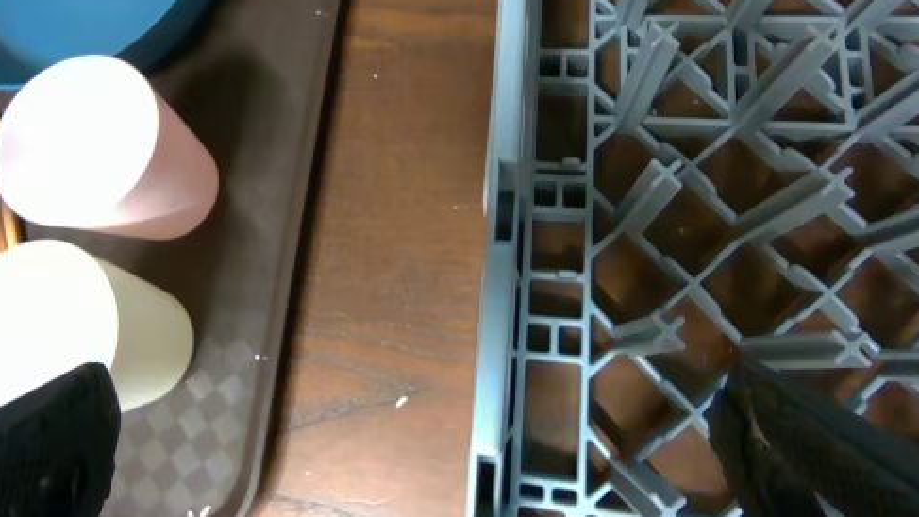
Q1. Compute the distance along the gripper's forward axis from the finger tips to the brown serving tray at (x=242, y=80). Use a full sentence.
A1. The approach depth from the fingertips to the brown serving tray at (x=242, y=80) is about 0.271 metres.

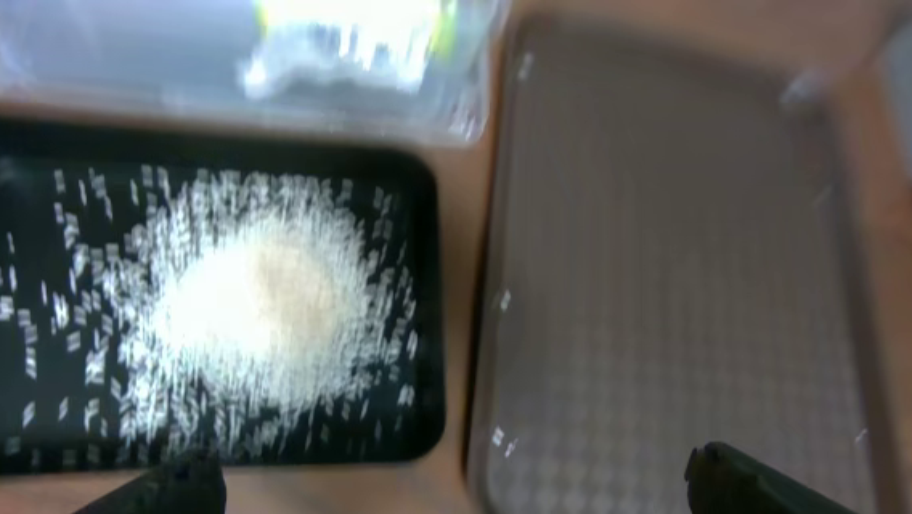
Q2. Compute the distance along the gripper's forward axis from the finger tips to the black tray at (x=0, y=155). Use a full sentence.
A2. The approach depth from the fingertips to the black tray at (x=0, y=155) is about 0.231 metres.

